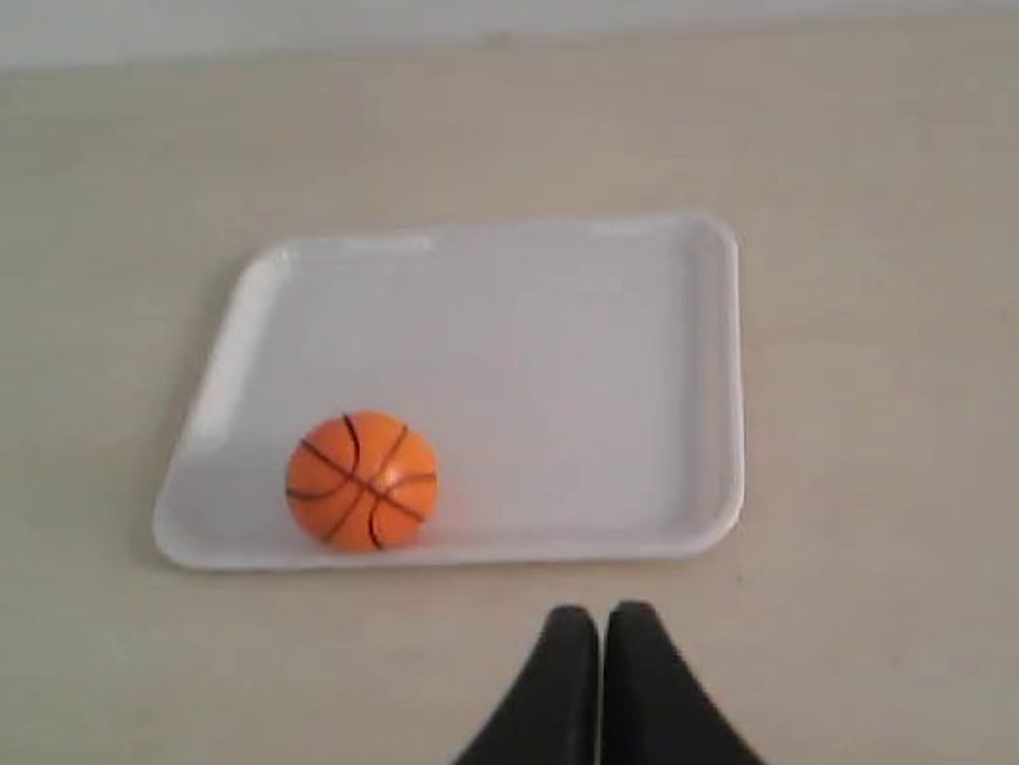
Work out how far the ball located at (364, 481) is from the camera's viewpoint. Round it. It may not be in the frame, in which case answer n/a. Approximately 36 cm.
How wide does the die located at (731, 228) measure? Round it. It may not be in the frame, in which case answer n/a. n/a
